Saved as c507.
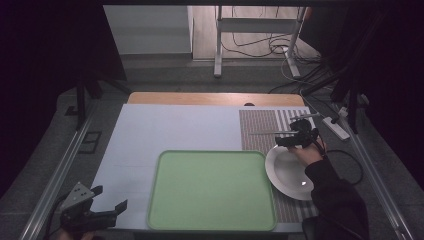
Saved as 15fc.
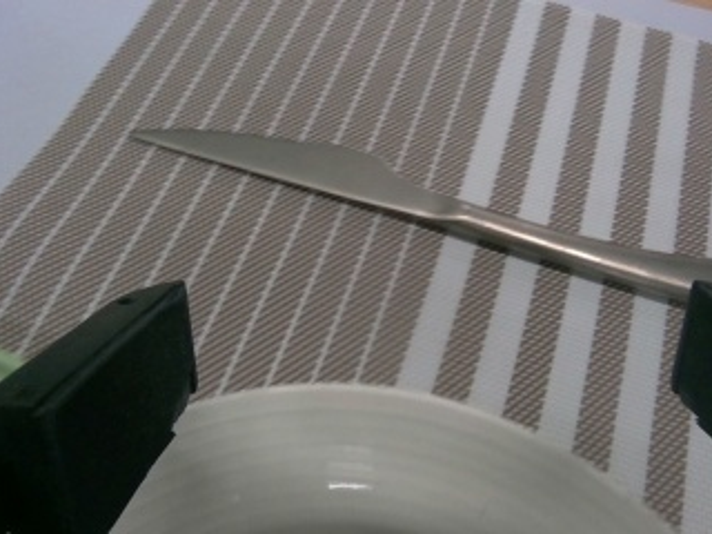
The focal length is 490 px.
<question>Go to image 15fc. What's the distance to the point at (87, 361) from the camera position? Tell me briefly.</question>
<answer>I'd say 6.5 cm.</answer>
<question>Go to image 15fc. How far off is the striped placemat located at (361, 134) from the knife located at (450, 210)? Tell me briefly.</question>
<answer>It's about 4.7 cm.</answer>
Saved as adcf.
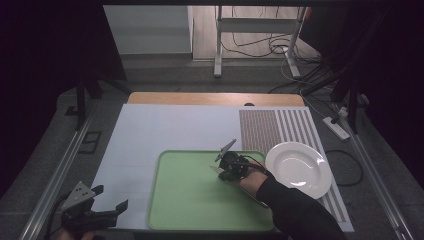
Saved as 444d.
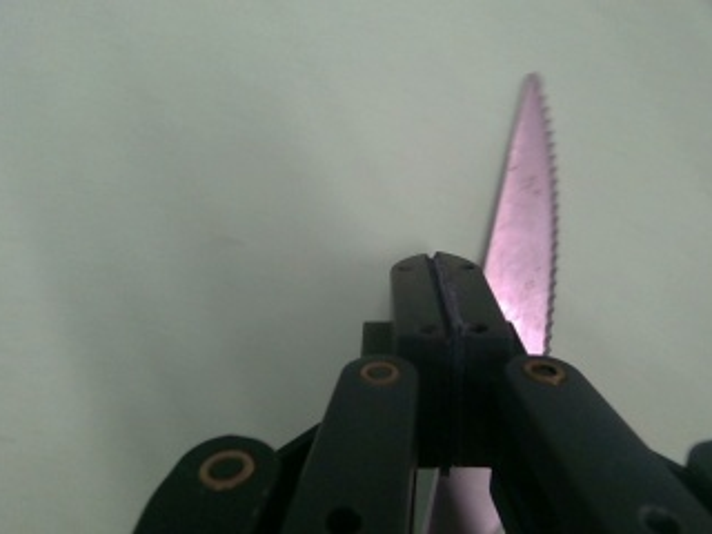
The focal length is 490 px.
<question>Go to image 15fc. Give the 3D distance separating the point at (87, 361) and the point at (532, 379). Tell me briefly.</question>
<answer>Somewhere around 12.4 cm.</answer>
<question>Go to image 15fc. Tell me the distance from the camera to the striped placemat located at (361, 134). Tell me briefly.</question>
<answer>Close to 18.5 cm.</answer>
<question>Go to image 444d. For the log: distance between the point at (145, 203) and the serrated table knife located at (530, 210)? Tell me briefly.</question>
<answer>Roughly 9.6 cm.</answer>
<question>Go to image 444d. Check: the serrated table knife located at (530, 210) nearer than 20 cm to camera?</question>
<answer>Yes</answer>
